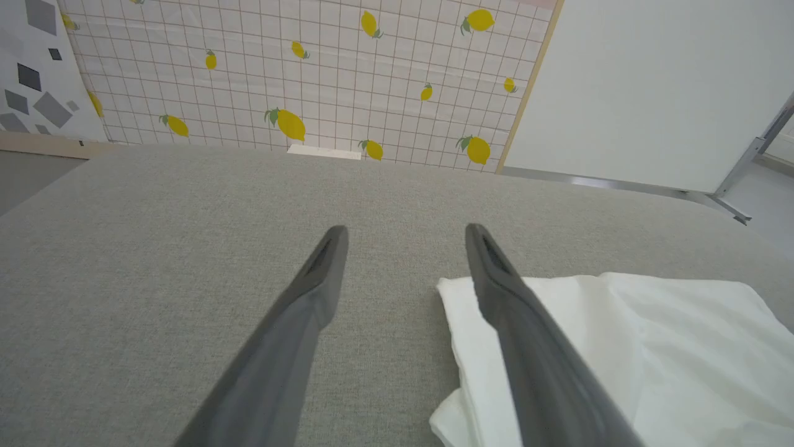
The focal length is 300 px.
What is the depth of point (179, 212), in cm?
30.3
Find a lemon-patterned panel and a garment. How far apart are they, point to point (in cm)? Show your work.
Lemon-patterned panel: pixel (310, 75), depth ≈ 84.5 cm
Garment: pixel (652, 347), depth ≈ 24.2 cm
Difference across the image ≈ 67.2 cm
Depth difference = 84.5 − 24.2 = 60.3 cm
Total distance = √(difference across the image² + depth difference²) = √(67.2² + 60.3²) = 90.3 cm
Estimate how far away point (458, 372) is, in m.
0.212
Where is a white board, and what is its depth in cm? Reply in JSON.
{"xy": [657, 87], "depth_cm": 106.3}
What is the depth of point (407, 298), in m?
0.255
